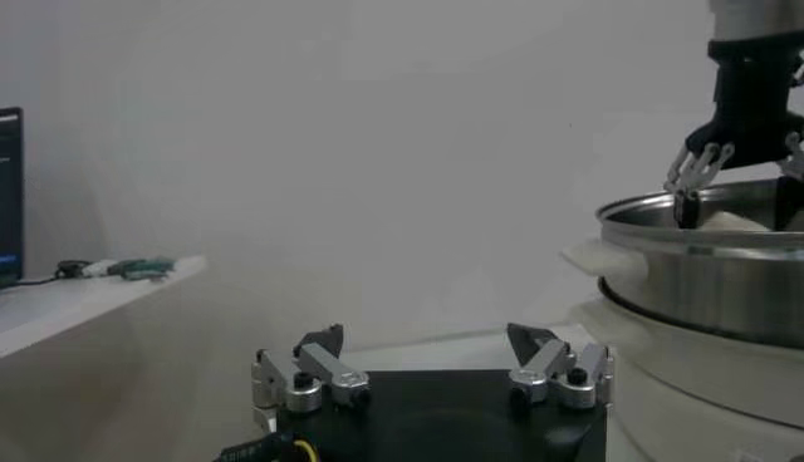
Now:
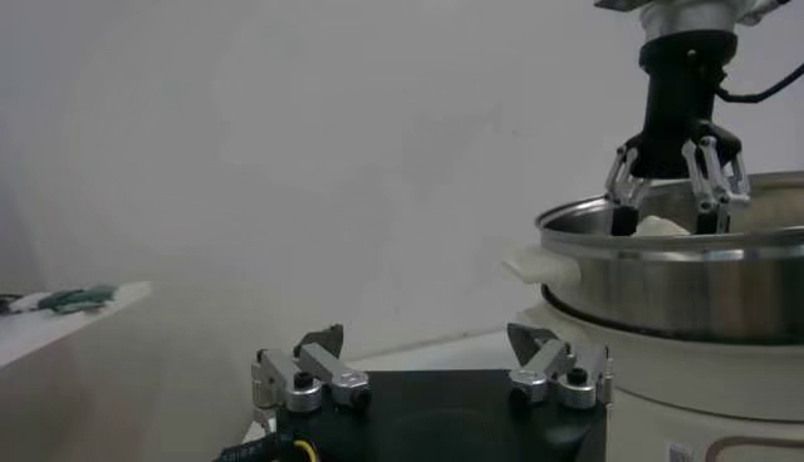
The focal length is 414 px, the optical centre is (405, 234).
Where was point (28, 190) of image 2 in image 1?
[100, 165]
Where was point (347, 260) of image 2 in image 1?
[392, 247]
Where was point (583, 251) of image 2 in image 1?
[650, 245]
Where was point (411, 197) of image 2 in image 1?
[460, 188]
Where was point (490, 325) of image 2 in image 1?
[533, 322]
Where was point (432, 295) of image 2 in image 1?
[476, 288]
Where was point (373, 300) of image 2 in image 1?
[416, 289]
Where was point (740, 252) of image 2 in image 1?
out of view
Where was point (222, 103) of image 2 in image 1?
[280, 88]
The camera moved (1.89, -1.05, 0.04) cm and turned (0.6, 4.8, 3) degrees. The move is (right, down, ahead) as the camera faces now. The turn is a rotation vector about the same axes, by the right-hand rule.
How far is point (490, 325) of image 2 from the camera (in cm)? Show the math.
In image 1: (533, 322)
Lens distortion: small
Without the rotation = (533, 322) rotated by (-0.6, -4.8, -3) degrees = (501, 319)
Parallax in x = 501 - 490 = 11 px
Pixels from centre = 501 - 405 = 96 px
Depth = (focal length * move right - pixels from centre * move ahead) / parallax = (414 * 1.89 - 96 * 0.04) / 11 = (782.46 - 3.84) / 11 = 778.62 / 11 = 70.8 cm
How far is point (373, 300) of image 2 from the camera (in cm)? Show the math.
In image 1: (416, 289)
Lens distortion: small
Without the rotation = (416, 289) rotated by (-0.6, -4.8, -3) degrees = (384, 294)
Parallax in x = 384 - 373 = 11 px
Pixels from centre = 384 - 405 = -21 px
Depth = (focal length * move right - pixels from centre * move ahead) / parallax = (414 * 1.89 - (-21) * 0.04) / 11 = (782.46 - (-0.84)) / 11 = 783.3 / 11 = 71.2 cm
